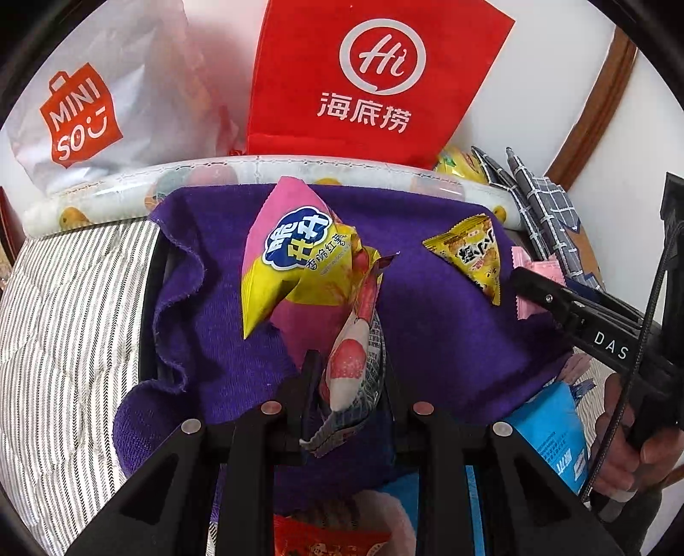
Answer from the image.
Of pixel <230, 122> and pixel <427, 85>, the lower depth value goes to pixel <427, 85>.
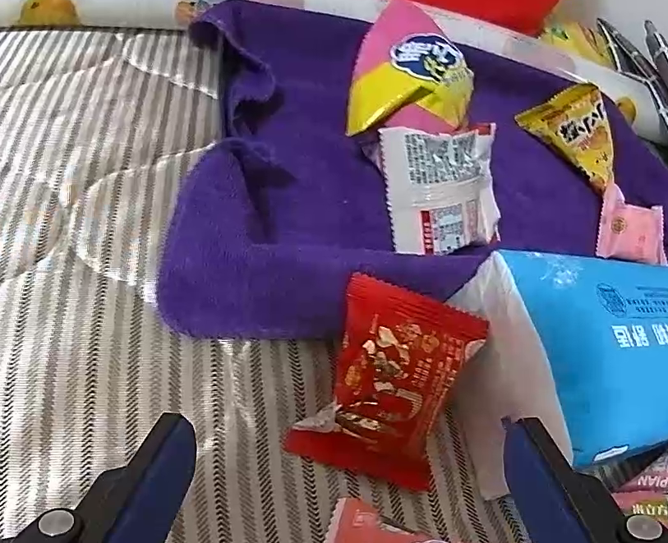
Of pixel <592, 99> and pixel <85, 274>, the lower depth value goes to pixel <85, 274>.
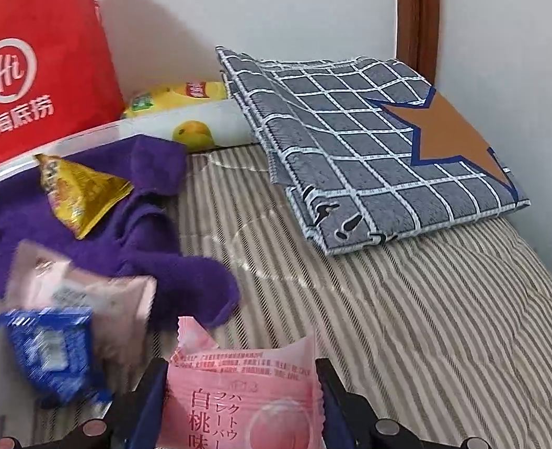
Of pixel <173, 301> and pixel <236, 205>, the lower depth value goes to pixel <173, 301>.
